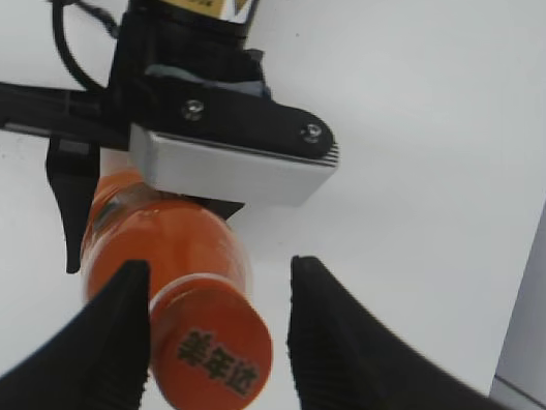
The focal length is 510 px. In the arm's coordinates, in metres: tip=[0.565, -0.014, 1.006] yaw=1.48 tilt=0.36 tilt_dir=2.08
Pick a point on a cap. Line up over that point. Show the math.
Cap: at (211, 362)
Where the gripper would land: (222, 296)
Gap right in the image ≈ -0.004 m
Gap up in the image ≈ -0.015 m
Image right, in the arm's axes = (cos(yaw), sin(yaw)) = (cos(1.48), sin(1.48)) = (0.091, 0.996)
Image up, in the arm's axes = (-sin(yaw), cos(yaw)) = (-0.996, 0.091)
Move = gap right · image right + gap up · image up = -0.004 · (0.091, 0.996) + (-0.015) · (-0.996, 0.091) = (0.015, -0.005) m
New position = tip + move = (0.565, -0.014) + (0.015, -0.005) = (0.580, -0.019) m
Distance to move = √(0.015² + (-0.005)²) = 0.016 m
Already lined up (within 0.02 m)? 0.016 < 0.02, so yes
